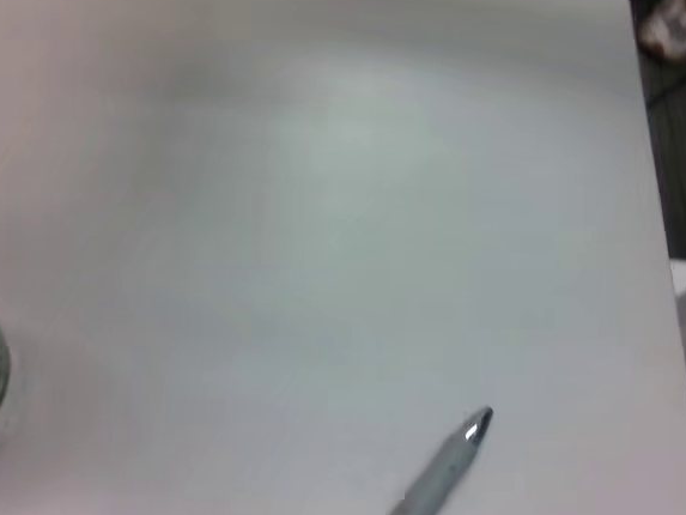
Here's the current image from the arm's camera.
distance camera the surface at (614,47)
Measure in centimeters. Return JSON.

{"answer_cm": 36.0}

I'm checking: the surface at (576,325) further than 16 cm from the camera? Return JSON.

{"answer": true}

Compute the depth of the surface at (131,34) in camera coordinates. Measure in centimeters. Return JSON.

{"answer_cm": 32.1}

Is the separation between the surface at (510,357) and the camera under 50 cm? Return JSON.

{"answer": true}

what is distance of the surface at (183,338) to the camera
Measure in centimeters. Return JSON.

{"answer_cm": 27.0}

